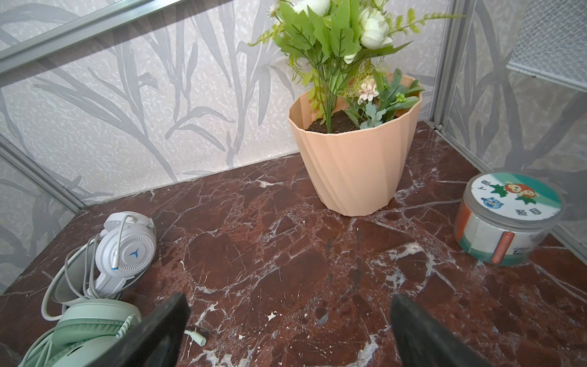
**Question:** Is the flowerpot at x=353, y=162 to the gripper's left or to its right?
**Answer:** right

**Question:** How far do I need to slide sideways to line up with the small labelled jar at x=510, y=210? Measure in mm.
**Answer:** 259 right

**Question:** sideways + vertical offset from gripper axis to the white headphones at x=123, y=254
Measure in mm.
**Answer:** 298 left, then 192 down

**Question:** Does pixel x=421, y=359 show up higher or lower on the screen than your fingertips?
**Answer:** lower

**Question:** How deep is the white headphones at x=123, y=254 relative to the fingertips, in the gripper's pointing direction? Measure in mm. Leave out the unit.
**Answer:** 230

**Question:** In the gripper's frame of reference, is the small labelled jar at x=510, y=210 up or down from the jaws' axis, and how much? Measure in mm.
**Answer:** 43 down

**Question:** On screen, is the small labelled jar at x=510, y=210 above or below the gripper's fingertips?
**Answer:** above

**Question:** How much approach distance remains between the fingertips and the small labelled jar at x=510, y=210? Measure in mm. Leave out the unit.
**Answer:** 134

